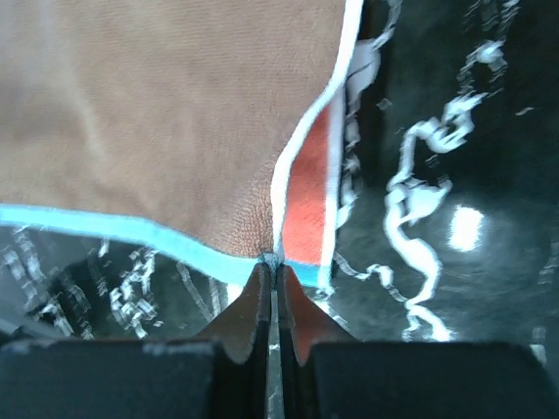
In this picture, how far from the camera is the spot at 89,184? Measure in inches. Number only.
9.4
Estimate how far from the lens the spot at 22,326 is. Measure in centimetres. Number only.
43.0
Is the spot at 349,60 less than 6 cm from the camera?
no
